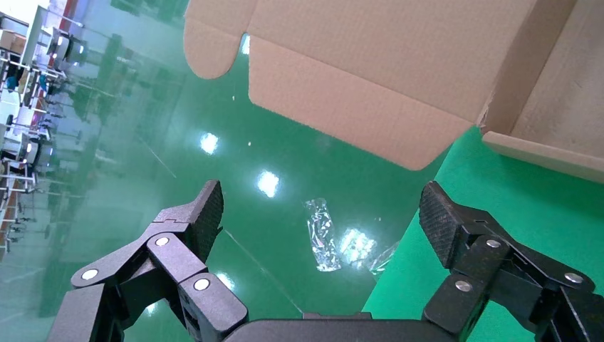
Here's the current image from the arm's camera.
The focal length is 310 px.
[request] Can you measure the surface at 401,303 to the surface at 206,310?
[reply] 25.4 cm or so.
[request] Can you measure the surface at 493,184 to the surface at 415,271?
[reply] 10.1 cm or so.
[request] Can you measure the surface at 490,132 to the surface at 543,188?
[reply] 6.7 cm or so.
